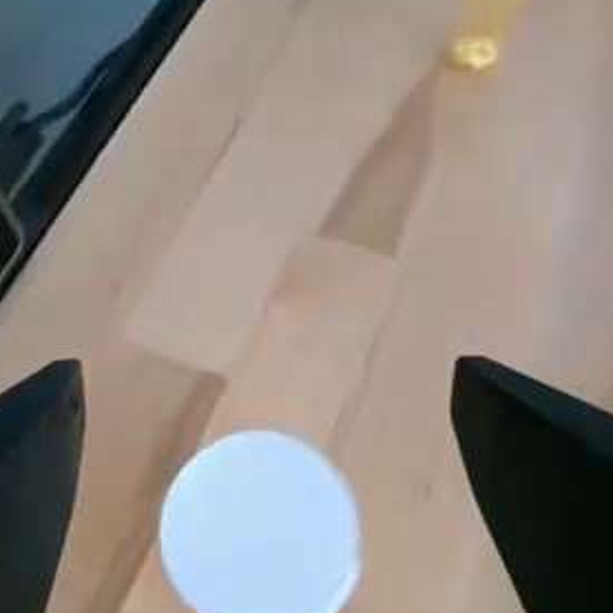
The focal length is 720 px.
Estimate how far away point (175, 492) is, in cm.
16.4
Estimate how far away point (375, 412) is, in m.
0.24
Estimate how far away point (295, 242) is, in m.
0.28
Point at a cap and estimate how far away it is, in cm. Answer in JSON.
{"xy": [262, 534], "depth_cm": 15.8}
